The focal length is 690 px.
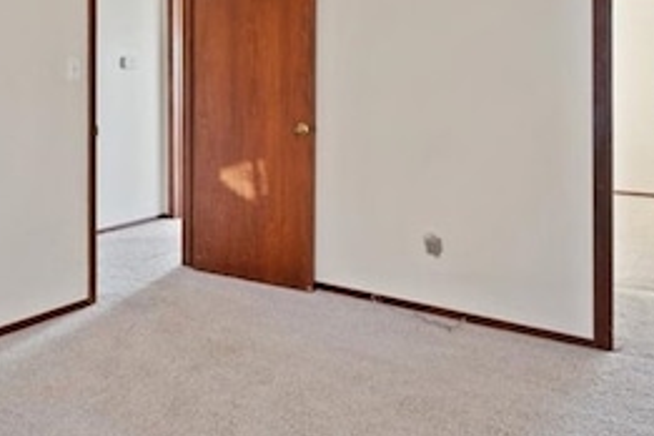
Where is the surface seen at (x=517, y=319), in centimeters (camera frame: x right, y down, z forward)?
(85, 43, 347)

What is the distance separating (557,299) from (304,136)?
4.90ft

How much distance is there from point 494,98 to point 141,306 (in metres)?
2.04

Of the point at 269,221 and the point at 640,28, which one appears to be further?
the point at 640,28

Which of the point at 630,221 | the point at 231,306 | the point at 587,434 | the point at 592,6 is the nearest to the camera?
the point at 587,434

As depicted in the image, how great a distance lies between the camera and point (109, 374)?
2.75 metres

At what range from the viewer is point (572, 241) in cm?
329

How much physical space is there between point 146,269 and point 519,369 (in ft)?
7.54

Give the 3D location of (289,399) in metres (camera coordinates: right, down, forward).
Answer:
(-0.16, 0.63, 2.63)

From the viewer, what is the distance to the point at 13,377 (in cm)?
267

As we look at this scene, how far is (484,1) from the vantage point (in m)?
3.30

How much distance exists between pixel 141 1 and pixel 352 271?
9.96 feet

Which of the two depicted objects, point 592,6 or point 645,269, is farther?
point 645,269

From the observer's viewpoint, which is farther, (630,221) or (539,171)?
(630,221)

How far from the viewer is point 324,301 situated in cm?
381

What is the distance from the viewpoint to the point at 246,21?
13.0ft

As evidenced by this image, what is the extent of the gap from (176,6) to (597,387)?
430 centimetres

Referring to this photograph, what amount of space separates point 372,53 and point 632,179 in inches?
198

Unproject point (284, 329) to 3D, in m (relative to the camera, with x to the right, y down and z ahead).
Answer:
(-0.22, 0.50, 3.36)

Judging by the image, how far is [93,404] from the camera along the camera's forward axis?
2497mm

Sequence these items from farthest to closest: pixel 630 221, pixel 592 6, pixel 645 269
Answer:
pixel 630 221 > pixel 645 269 > pixel 592 6

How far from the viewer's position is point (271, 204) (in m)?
4.06

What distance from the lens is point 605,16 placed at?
3.05 metres
